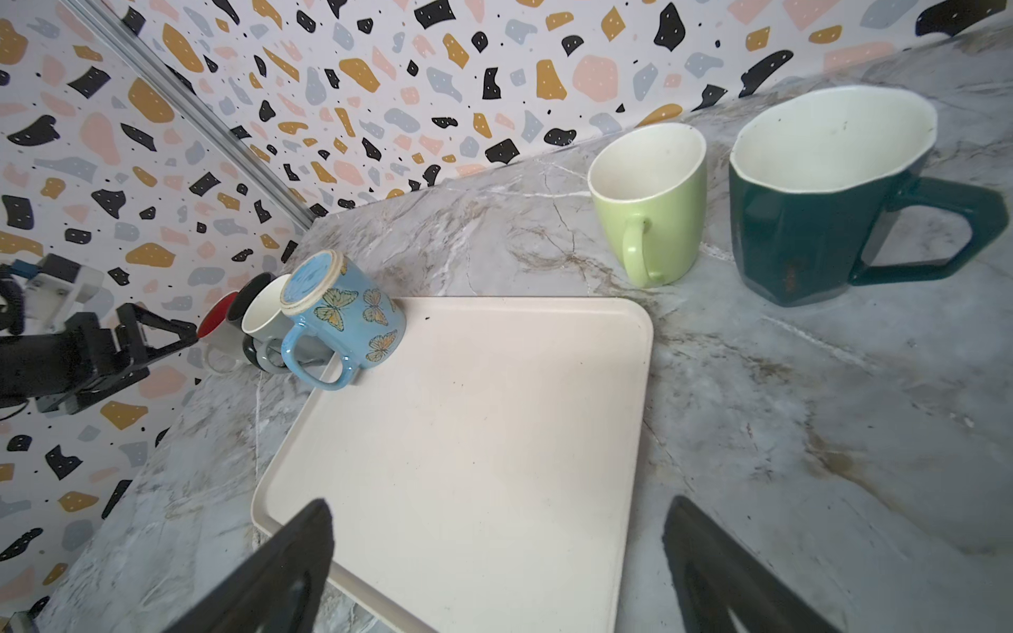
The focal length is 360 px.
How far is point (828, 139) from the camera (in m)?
0.220
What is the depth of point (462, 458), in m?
0.309
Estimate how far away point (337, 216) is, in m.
0.755
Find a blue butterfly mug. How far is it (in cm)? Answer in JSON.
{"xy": [342, 312], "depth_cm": 37.1}
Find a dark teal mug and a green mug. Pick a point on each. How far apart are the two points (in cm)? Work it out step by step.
Dark teal mug: at (823, 203), depth ~ 17.8 cm
Green mug: at (648, 203), depth ~ 24.0 cm
Difference in the image plane ~ 6.4 cm
Depth difference = 24.0 - 17.8 = 6.2 cm
Straight-line distance = sqrt(difference in the image plane**2 + depth difference**2) = sqrt(6.4**2 + 6.2**2) = 8.9 cm
